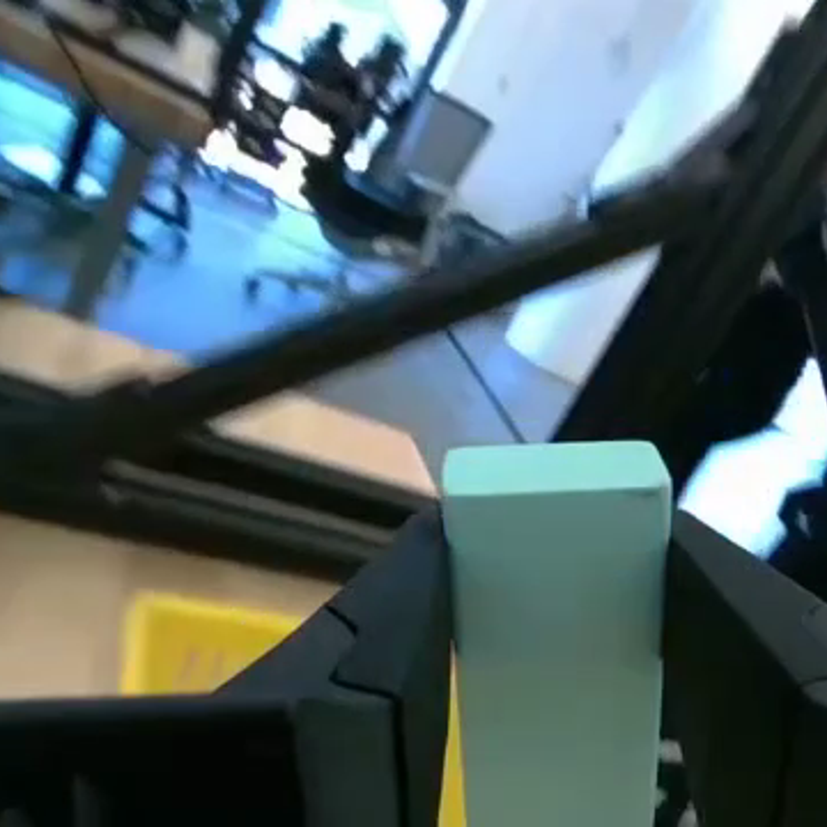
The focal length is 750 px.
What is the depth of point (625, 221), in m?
0.300
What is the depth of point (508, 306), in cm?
30.8
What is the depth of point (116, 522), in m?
0.293
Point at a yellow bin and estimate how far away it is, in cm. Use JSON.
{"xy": [203, 644], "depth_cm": 19.6}
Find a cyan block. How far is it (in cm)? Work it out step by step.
Pixel: (552, 584)
Endpoints: (455, 634), (660, 634)
Size in the image = 660 − 455 = 205 px
True size ≈ 2.6 cm
Depth = focal length × true size ÷ size in the image = 750 × 2.6 ÷ 205 = 9.5 cm
